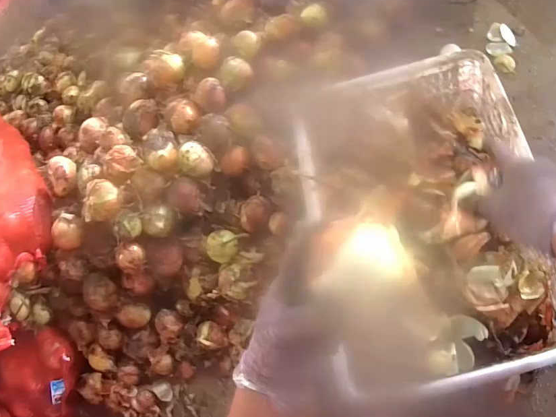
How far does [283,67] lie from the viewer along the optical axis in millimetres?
927

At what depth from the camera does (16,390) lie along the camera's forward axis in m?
0.847

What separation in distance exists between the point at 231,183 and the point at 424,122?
450 millimetres

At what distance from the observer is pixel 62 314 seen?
3.087ft

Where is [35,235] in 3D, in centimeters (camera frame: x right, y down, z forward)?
(-55.9, 6.4, 83.0)

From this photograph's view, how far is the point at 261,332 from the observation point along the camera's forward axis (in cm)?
32.3

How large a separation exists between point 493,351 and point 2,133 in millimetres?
1292

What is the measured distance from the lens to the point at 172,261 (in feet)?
2.917

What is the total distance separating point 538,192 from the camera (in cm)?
31.9

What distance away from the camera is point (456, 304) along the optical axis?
1.889 feet

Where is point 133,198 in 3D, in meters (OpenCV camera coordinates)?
(-0.306, -0.019, 0.840)

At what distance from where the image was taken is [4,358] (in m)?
0.826

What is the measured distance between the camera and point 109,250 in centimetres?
86.8

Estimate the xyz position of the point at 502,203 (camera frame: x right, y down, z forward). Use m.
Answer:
(0.208, -0.004, 0.346)
